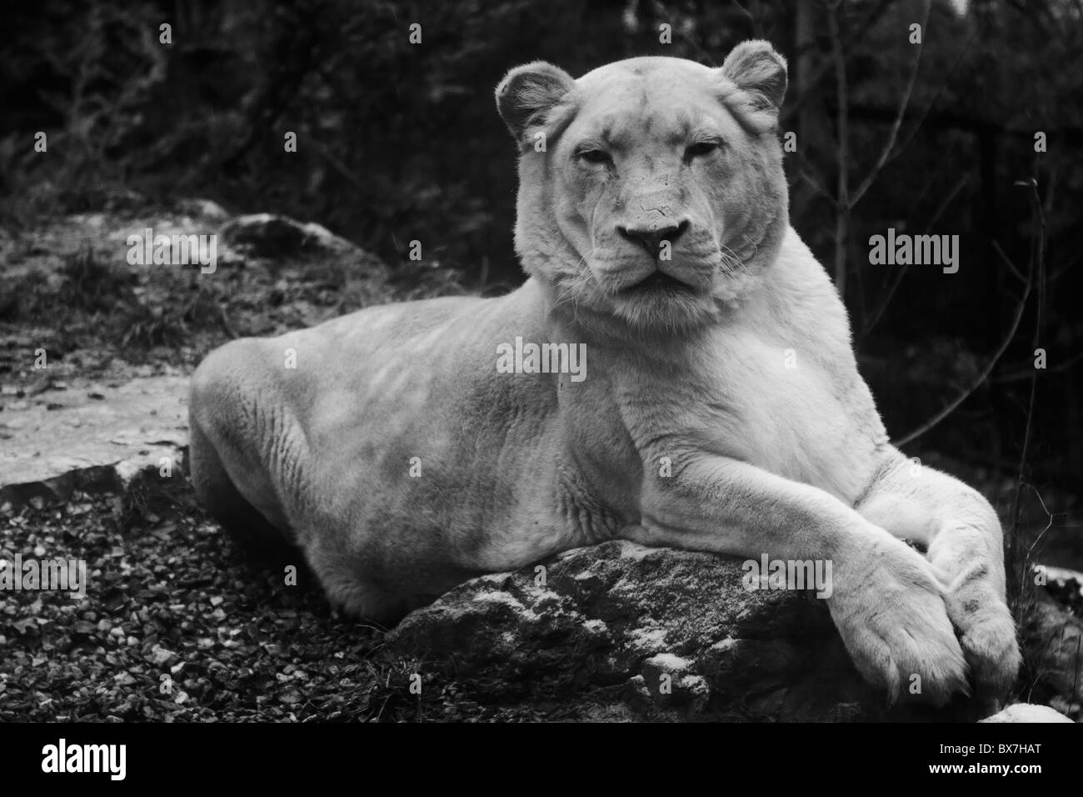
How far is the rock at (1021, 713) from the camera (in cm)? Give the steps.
Endpoints: (979, 720), (1073, 720)
Actual size ≈ 31.2 cm
Apparent size = 1073 - 979 = 94 px
Focal length ≈ 1450 px
Depth = focal length · actual size / apparent size = 1450 · 31.2 / 94 = 481.3 cm
